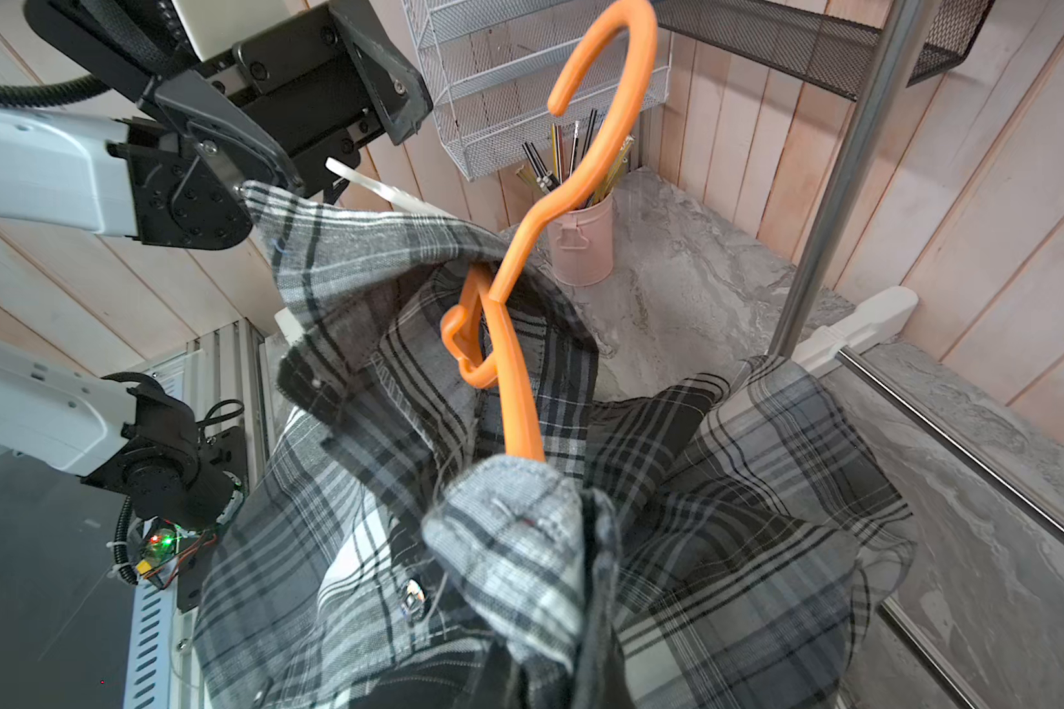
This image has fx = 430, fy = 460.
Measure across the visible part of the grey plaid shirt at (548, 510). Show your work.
Physical size ≈ 38.7 cm
Opposite edges: (263, 481), (912, 548)
Apparent size = √((912 − 263)² + (548 − 481)²) = 652 px
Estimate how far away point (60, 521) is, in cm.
51.5
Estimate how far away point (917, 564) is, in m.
0.364
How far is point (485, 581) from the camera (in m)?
0.078
